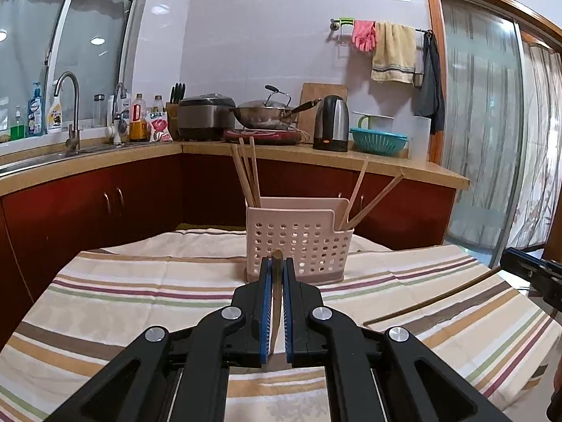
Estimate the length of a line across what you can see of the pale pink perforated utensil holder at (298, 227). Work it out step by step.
Physical size: about 17.9 cm
Edge pixels: (246, 240), (350, 241)
Size in the image = sqrt((350 - 246)^2 + (241 - 240)^2) = 104 px
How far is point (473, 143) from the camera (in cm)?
121.5
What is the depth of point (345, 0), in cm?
104.7
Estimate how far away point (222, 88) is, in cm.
147.6
